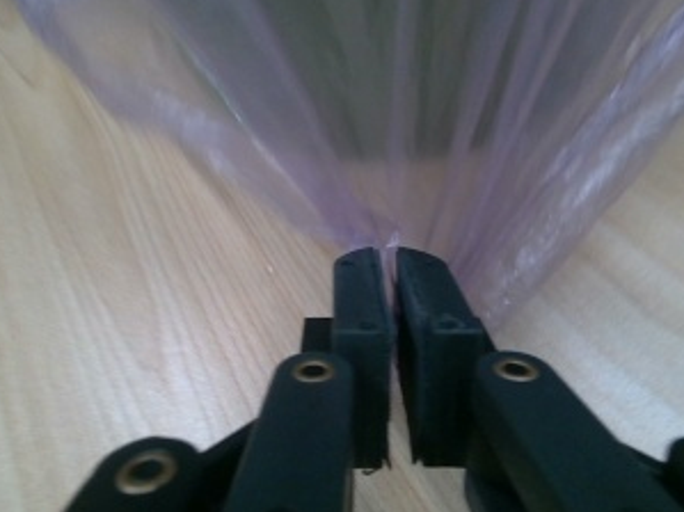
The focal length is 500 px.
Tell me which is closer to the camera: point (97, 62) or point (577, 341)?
point (577, 341)

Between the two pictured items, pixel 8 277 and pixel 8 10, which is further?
pixel 8 10

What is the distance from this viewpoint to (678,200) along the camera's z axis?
0.134 meters

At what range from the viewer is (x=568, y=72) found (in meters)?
0.155

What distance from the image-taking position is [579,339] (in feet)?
0.386

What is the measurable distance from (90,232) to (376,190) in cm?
8.9

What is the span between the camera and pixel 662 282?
4.81 inches

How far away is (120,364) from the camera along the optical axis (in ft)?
0.422

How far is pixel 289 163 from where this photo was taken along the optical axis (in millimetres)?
150

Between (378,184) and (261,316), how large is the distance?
0.048 metres

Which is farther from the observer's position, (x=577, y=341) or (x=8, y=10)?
(x=8, y=10)

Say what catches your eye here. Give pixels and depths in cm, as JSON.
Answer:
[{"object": "bag", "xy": [454, 115], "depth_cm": 14.8}]

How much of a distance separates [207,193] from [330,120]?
1.75 inches

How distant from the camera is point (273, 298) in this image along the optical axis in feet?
0.438

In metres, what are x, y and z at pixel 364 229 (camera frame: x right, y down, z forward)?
(0.006, -0.007, 0.128)

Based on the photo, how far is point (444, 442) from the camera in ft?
0.252

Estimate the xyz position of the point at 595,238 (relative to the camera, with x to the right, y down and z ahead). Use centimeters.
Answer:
(6.5, -0.4, 12.6)

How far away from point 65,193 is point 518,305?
143 mm
